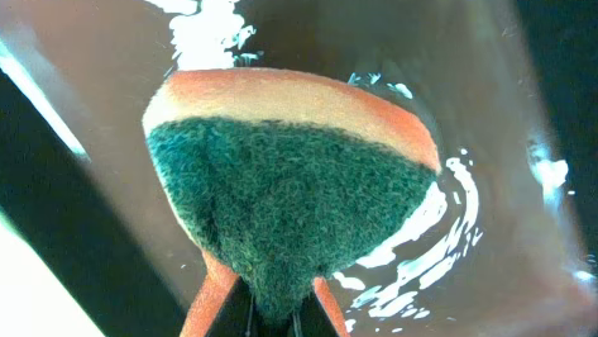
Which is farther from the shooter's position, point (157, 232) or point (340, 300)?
point (340, 300)

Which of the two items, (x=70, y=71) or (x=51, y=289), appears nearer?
(x=70, y=71)

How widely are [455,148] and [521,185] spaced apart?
3.3 cm

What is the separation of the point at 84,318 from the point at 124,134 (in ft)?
0.279

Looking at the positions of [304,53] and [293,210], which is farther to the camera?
[304,53]

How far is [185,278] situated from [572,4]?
0.589 ft

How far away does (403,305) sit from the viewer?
0.638ft

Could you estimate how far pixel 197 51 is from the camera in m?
0.145

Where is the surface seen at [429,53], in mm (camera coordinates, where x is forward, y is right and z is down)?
(150, 47, -41)

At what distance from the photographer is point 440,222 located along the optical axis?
7.00 inches

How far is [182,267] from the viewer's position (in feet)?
0.587

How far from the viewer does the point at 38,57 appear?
14.1 cm

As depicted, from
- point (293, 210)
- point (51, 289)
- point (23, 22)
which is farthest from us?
point (51, 289)

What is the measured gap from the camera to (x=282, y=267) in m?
0.080

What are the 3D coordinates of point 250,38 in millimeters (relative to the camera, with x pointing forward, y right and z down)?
(144, -17, -46)

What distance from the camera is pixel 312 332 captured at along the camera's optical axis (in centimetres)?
7.1

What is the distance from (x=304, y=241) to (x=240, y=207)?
0.014 meters

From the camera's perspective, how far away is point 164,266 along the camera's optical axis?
177 mm

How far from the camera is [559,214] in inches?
7.04

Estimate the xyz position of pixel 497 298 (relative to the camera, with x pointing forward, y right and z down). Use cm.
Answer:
(19.5, 9.0, 5.9)

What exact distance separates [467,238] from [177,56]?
5.53 inches

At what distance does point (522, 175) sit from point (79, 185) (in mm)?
177

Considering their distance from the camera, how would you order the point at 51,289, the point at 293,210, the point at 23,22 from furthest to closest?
1. the point at 51,289
2. the point at 23,22
3. the point at 293,210
